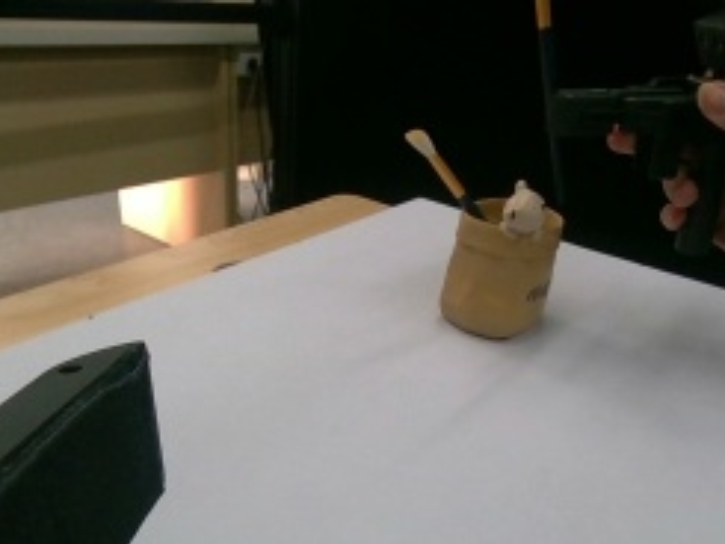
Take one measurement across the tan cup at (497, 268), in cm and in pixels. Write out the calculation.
Physical span ≈ 6.9 cm
Endpoints: (450, 256), (547, 281)
Span in pixels = √((547 - 450)² + (281 - 256)²) = 100 px
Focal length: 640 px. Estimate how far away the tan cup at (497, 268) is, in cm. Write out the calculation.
Depth = focal length × physical span / span in pixels = 640 × 6.9 / 100 = 44.2 cm
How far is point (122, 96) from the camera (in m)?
1.614
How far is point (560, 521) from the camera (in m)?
0.302
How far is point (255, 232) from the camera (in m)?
0.623
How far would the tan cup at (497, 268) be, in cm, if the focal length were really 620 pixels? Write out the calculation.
Depth = focal length × physical span / span in pixels = 620 × 6.9 / 100 = 42.8 cm
